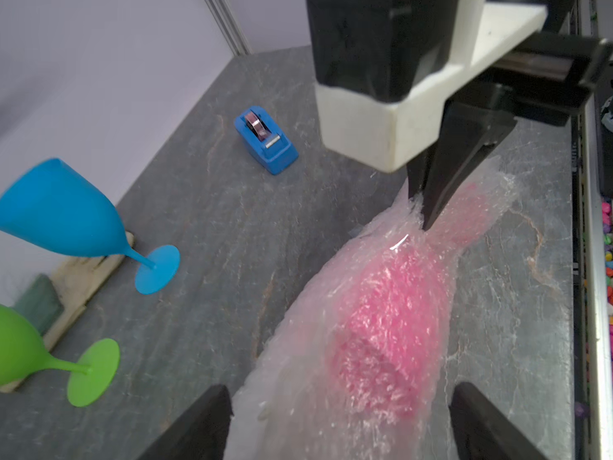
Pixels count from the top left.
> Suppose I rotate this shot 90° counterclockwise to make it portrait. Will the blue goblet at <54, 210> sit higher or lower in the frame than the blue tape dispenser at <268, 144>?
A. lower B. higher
A. lower
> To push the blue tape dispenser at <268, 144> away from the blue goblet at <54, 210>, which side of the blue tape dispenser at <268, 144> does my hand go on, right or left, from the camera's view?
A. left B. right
A. left
